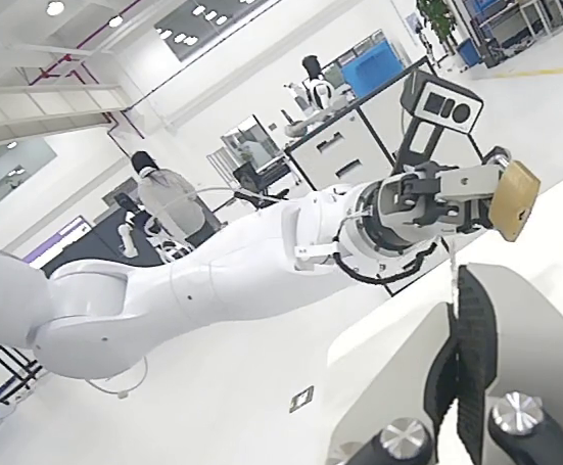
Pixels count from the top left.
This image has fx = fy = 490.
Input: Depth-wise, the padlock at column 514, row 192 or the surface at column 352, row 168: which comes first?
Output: padlock at column 514, row 192
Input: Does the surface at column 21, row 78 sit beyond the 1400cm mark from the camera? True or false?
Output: False.
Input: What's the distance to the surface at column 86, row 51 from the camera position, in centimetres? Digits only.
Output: 705.9
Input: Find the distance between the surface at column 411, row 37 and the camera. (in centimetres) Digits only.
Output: 643.0
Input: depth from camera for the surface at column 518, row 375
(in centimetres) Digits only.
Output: 8.4
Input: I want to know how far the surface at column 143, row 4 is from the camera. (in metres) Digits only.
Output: 6.923
